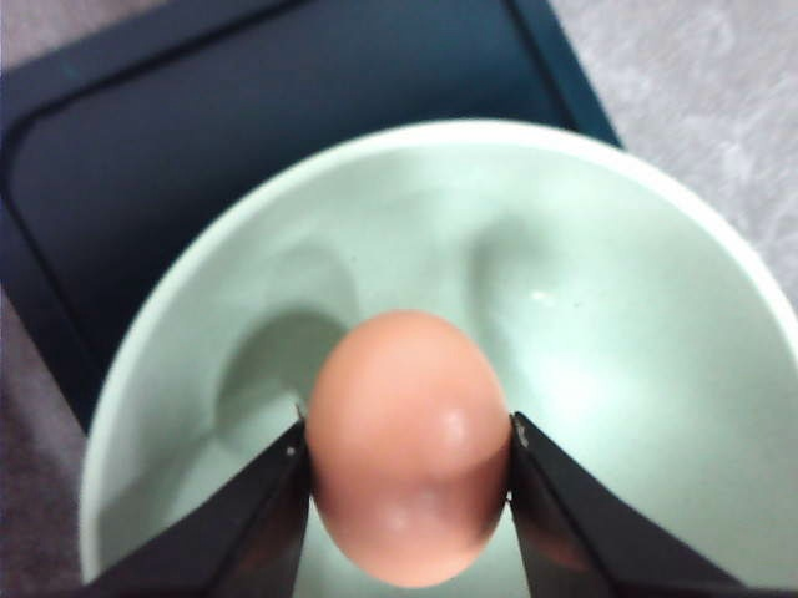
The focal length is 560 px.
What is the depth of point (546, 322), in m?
0.149
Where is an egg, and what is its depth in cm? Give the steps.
Location: (408, 426)
Edges: (309, 449), (509, 449)
Apparent span = 509 - 309 = 200 px
Physical span ≈ 3.7 cm
Distance from the camera = focal length × physical span / apparent span = 560 × 3.7 / 200 = 10.4 cm
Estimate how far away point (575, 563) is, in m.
0.082
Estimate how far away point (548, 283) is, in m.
0.141
